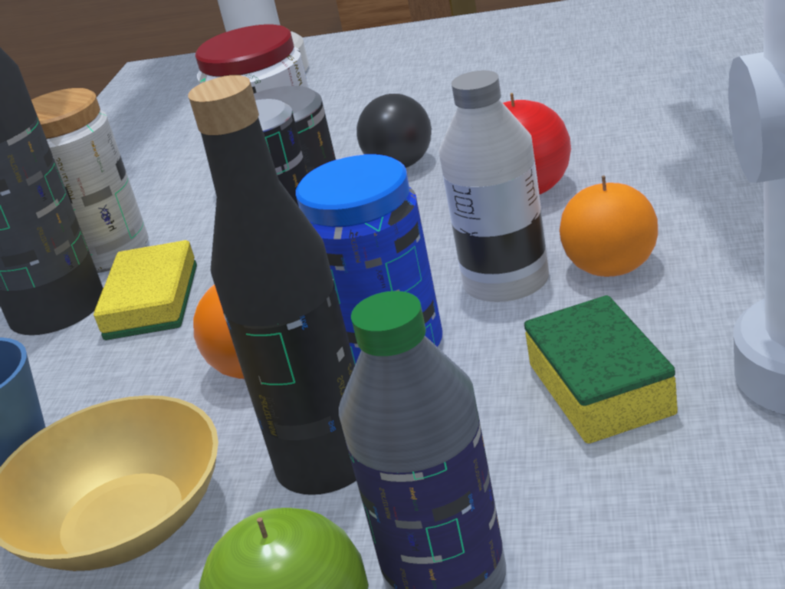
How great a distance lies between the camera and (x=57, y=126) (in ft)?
2.696

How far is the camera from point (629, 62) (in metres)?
1.053

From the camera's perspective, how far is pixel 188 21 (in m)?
4.067

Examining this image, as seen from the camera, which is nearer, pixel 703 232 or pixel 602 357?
pixel 602 357

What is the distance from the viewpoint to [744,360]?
1.974 feet

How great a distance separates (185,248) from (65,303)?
98 millimetres

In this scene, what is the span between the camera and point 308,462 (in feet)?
1.979

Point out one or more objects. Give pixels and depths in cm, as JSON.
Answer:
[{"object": "bottle", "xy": [275, 295], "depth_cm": 54.7}, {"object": "sponge", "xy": [146, 291], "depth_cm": 80.0}]

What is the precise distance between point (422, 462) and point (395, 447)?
14mm

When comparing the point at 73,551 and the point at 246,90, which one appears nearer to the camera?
the point at 246,90

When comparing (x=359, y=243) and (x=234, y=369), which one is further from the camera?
(x=234, y=369)

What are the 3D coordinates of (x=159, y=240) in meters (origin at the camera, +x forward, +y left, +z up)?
(0.920, 0.194, 0.045)

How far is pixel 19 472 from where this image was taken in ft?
2.077

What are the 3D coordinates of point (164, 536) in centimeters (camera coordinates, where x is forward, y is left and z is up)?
(57.5, 11.9, -12.6)

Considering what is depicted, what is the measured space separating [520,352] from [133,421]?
24.1cm

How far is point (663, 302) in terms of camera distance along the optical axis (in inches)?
27.94

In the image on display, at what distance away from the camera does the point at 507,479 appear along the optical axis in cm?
59.7

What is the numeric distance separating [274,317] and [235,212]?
2.24 inches
